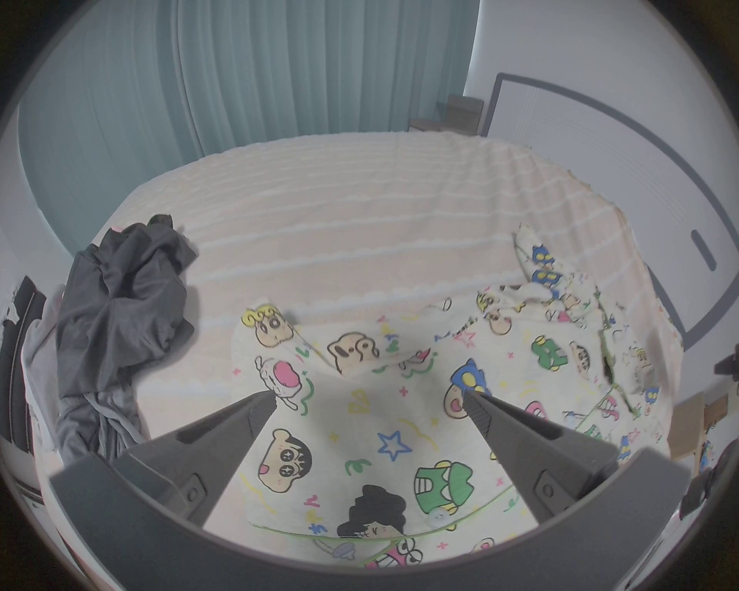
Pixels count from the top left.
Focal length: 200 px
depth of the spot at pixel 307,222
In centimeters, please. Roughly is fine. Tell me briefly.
The distance between the lens and the spot at pixel 307,222 is 31 cm.

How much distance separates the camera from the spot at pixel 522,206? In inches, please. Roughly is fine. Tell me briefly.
The z-distance from the camera to the spot at pixel 522,206 is 15 in.

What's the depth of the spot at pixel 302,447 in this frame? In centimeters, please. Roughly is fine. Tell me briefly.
The camera sees the spot at pixel 302,447 at a depth of 13 cm.

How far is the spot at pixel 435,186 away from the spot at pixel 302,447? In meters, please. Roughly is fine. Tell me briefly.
Going straight from the spot at pixel 435,186 to the spot at pixel 302,447 covers 0.51 m.

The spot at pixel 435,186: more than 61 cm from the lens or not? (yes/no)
no

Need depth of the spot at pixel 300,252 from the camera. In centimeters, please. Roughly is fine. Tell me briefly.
The spot at pixel 300,252 has a depth from the camera of 26 cm.

